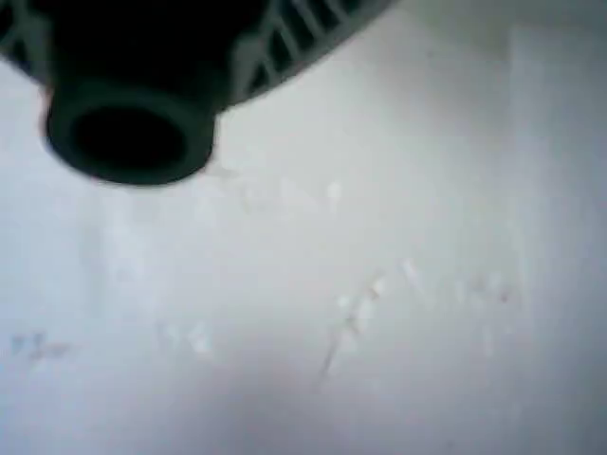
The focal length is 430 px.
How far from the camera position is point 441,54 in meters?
0.191

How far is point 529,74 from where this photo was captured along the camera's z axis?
0.642 feet

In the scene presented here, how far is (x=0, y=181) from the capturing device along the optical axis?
0.199m

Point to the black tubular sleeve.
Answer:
(130, 137)

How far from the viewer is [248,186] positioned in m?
0.205
